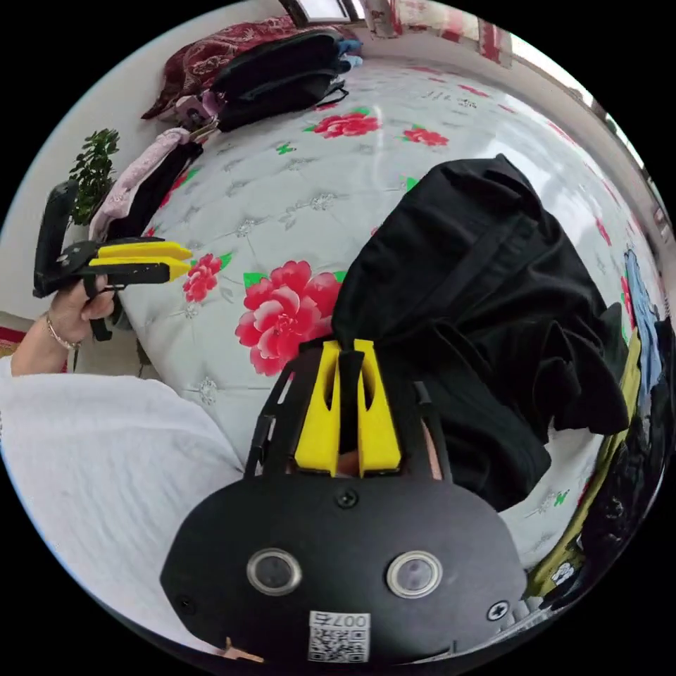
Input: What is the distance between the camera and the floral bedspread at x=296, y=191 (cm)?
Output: About 24.4 centimetres from the camera.
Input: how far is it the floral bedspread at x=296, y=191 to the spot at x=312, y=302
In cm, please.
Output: 19.3 centimetres or so.
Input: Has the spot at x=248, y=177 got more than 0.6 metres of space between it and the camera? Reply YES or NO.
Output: NO
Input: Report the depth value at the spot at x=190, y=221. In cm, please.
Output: About 28.6 centimetres from the camera.
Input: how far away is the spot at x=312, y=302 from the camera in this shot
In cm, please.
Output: 21.4 centimetres, roughly.
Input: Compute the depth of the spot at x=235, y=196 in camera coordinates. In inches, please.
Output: I'd say 10.6 inches.
